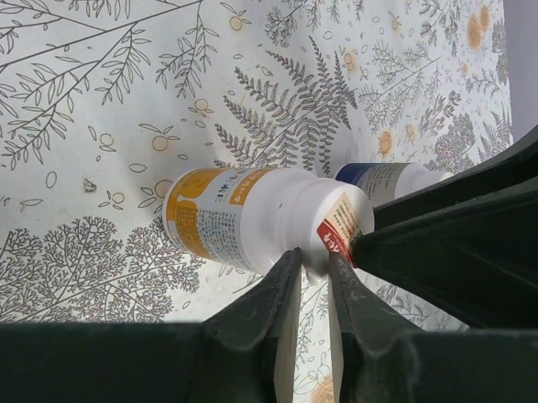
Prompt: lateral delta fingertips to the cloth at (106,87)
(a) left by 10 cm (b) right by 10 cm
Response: (a)

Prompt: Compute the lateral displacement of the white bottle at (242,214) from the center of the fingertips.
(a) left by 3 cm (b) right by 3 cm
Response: (a)

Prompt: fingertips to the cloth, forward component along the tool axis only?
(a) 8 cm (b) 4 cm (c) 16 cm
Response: (a)

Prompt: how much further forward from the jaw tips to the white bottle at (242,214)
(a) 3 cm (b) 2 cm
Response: (b)

